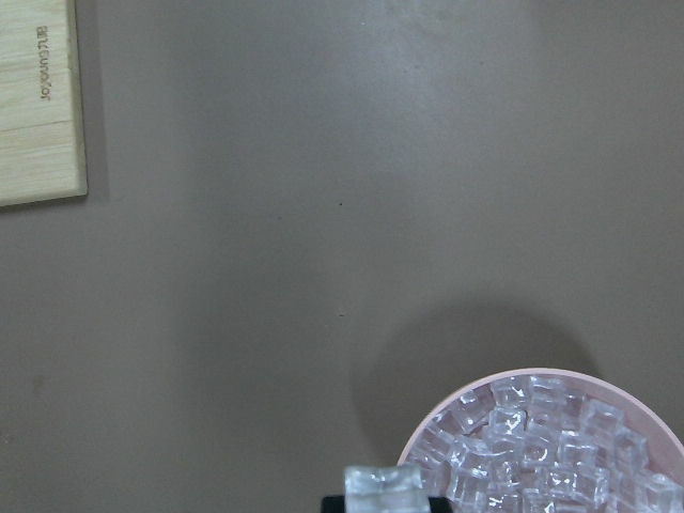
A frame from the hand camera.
> Is the spot at 622,494 in excess of 14 centimeters from the lens?
A) No
B) Yes
B
> Order the spot at 499,425 and the spot at 330,397 by distance to the camera: which is closest?
A) the spot at 330,397
B) the spot at 499,425
B
> distance camera the spot at 615,226
A) 71 centimeters
B) 41 centimeters
B
